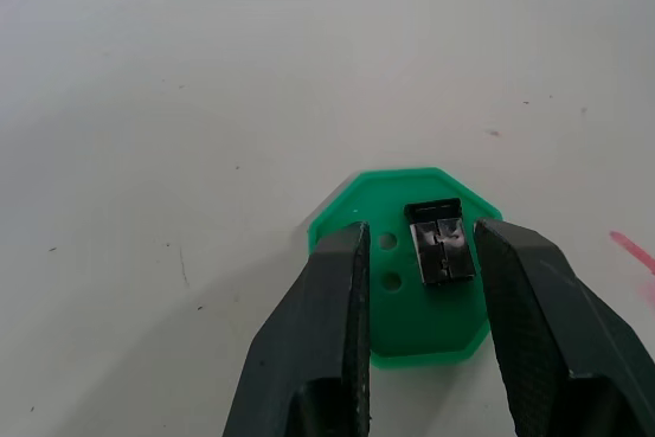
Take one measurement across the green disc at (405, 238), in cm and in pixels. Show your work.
True size: about 4.7 cm
Edge pixels: (401, 169), (413, 366)
Apparent size = sqrt((413 - 401)^2 + (366 - 169)^2) = 197 px
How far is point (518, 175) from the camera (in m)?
0.121
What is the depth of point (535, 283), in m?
0.071
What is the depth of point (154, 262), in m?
0.110
